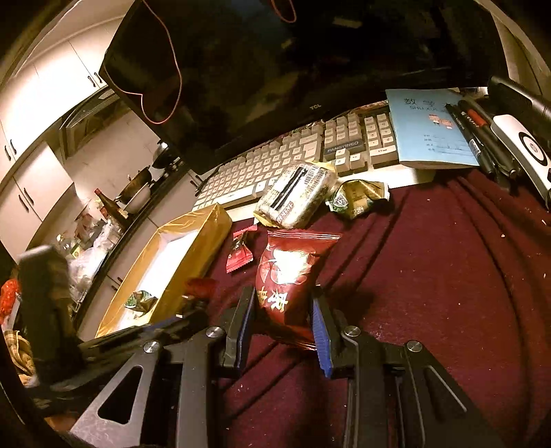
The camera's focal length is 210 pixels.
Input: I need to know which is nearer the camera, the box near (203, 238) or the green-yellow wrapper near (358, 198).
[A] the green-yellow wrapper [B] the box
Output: [A] the green-yellow wrapper
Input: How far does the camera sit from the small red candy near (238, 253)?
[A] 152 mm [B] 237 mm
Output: [B] 237 mm
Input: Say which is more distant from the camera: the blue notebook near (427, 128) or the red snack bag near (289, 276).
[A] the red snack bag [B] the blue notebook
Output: [B] the blue notebook
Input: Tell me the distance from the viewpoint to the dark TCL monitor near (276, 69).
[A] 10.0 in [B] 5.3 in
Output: [A] 10.0 in
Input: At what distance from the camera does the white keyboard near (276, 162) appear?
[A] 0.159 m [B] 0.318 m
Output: [B] 0.318 m
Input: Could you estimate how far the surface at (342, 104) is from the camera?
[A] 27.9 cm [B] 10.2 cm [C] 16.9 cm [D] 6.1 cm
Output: [A] 27.9 cm
